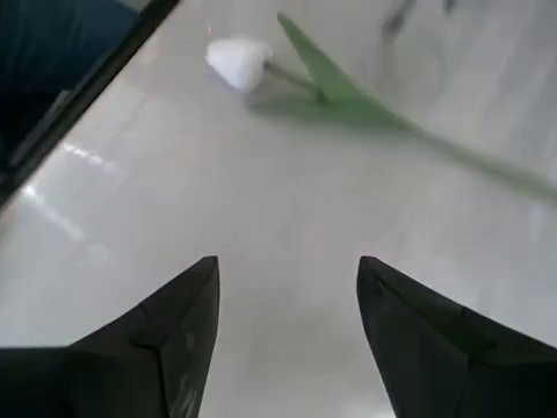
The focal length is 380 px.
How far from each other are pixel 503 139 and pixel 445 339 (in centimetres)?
20.4

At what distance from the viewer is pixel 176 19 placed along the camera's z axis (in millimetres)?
276

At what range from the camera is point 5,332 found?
0.21 metres

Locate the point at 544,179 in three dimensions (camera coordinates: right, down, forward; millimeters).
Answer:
(150, -17, 220)

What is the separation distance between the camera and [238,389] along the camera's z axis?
195mm

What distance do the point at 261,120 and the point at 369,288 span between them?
0.17 meters

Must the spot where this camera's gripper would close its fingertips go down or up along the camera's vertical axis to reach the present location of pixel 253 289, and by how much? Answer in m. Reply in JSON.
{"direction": "down", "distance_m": 0.026}

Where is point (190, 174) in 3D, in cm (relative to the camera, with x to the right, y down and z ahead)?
(-5.6, -2.2, 23.5)

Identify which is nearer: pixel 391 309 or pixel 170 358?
pixel 170 358

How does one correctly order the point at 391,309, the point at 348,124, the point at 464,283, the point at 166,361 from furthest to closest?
the point at 348,124
the point at 464,283
the point at 391,309
the point at 166,361

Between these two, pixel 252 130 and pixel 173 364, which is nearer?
pixel 173 364

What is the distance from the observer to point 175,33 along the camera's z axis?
10.68 inches

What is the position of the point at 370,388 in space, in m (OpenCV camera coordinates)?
(0.047, 0.091, 0.192)

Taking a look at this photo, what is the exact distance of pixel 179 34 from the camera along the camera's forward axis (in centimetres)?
27.1

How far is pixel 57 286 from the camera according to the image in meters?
0.22

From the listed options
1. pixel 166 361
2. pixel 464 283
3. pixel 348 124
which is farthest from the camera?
pixel 348 124

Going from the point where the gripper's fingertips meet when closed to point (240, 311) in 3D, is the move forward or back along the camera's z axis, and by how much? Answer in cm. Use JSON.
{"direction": "forward", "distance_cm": 9.8}

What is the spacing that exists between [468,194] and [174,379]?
0.20 m

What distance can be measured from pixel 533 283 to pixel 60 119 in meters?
0.31

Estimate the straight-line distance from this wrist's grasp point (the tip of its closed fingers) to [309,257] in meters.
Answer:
0.11

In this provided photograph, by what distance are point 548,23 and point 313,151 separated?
174mm

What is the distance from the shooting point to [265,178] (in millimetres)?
231

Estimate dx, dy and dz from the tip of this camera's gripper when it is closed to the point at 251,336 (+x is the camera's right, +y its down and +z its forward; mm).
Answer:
(-18, 50, 93)

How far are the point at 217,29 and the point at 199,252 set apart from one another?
16.4cm

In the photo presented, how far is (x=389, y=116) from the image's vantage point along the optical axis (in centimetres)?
23.2

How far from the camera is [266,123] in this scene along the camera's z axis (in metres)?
0.24
